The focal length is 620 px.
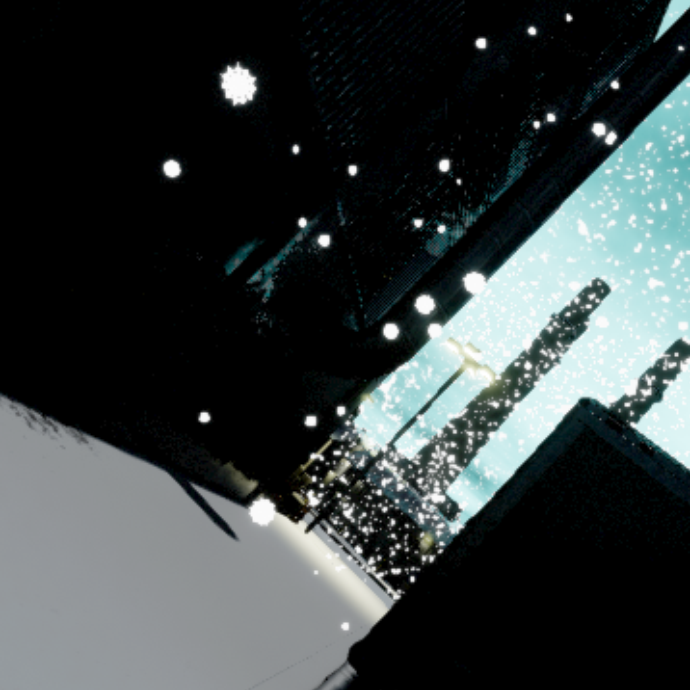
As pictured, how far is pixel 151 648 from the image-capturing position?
4.28 meters

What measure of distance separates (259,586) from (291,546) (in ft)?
26.1

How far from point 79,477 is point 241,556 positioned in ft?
13.8

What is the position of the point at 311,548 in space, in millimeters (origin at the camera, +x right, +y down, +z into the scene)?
(-1185, 7152, 20752)

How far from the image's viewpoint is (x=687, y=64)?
13.0m

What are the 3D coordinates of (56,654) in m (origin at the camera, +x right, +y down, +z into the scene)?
(-1.61, 1.75, 3.29)

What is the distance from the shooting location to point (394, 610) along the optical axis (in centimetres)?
465

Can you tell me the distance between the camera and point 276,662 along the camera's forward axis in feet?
21.4

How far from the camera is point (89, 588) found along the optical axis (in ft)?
14.2

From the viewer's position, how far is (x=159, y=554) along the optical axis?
6356mm

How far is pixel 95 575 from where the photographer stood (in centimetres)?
457

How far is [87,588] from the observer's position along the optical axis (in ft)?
14.1

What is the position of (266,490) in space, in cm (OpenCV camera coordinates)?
(-208, 395, 1602)

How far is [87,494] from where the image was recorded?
6144 mm
